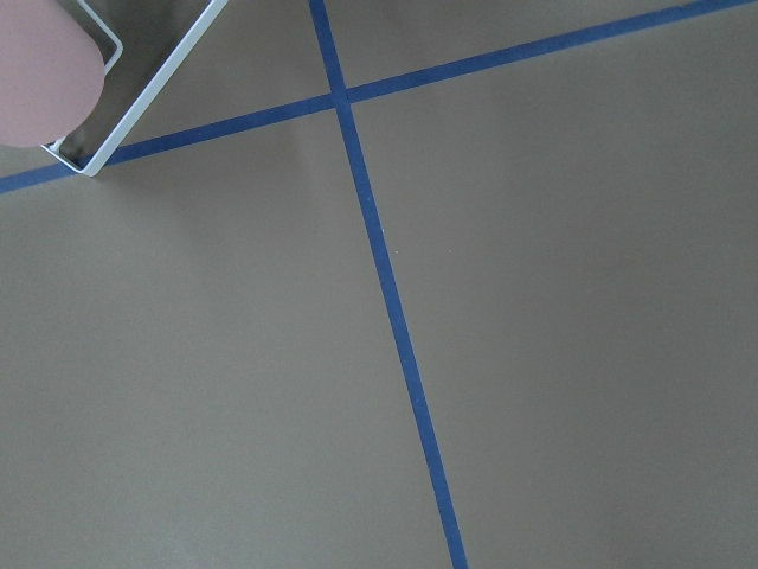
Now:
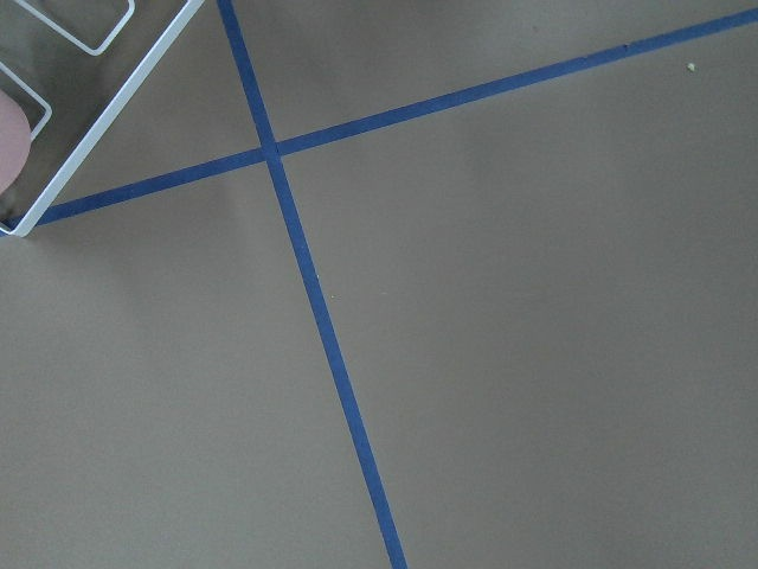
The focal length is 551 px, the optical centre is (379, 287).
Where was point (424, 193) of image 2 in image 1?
[497, 148]
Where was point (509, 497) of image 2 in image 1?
[565, 465]
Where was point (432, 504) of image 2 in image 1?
[486, 466]
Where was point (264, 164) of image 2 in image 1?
[333, 111]
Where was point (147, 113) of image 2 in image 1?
[217, 53]
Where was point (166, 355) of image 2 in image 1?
[228, 301]
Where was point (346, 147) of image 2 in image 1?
[418, 96]
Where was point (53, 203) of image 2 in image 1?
[122, 143]
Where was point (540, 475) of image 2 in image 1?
[599, 445]
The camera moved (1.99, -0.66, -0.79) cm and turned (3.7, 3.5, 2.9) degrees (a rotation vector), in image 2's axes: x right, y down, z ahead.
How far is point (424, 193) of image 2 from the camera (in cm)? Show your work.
In image 1: (497, 148)
Lens distortion: small
Corrected for the turn = (497, 148) rotated by (-3.7, -3.5, -2.9) degrees = (455, 182)
Shift in x = 455 - 424 = 31 px
Pixels from centre = 455 - 379 = 76 px
Depth = (focal length * move right - pixels from centre * move ahead) / shift = (551 * 1.99 - 76 * (-0.79)) / 31 = (1096.49 - (-60.04)) / 31 = 1156.53 / 31 = 37.3 cm
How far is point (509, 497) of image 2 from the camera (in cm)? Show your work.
In image 1: (565, 465)
Lens distortion: small
Corrected for the turn = (565, 465) rotated by (-3.7, -3.5, -2.9) degrees = (542, 492)
Shift in x = 542 - 509 = 33 px
Pixels from centre = 542 - 379 = 163 px
Depth = (focal length * move right - pixels from centre * move ahead) / shift = (551 * 1.99 - 163 * (-0.79)) / 33 = (1096.49 - (-128.77)) / 33 = 1225.26 / 33 = 37.1 cm
